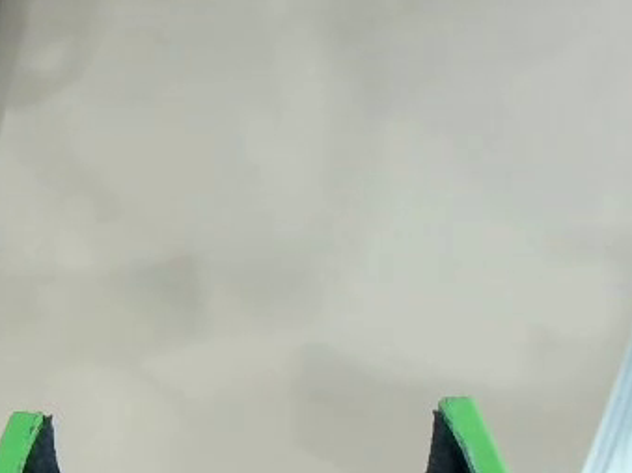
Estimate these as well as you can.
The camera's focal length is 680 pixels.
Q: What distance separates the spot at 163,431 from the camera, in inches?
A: 10.2 inches
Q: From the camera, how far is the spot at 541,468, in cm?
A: 30.4 centimeters
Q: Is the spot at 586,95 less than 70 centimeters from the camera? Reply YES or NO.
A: YES
